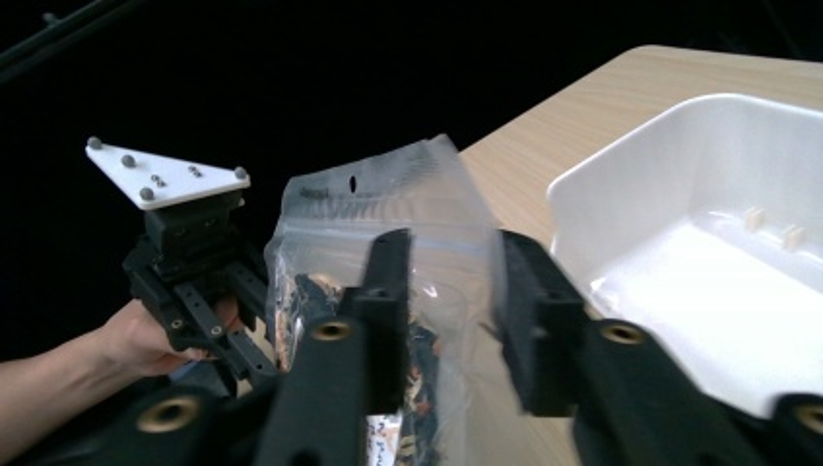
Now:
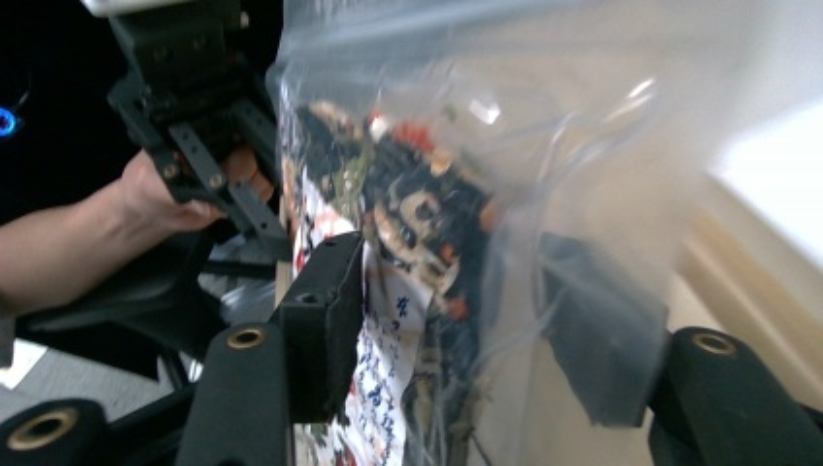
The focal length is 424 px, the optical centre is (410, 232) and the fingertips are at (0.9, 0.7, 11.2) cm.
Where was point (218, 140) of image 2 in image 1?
[209, 294]
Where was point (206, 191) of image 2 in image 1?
[207, 339]
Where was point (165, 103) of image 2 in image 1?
[175, 268]
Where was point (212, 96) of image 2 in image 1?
[211, 260]
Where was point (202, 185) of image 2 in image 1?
[203, 334]
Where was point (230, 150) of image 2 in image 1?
[215, 300]
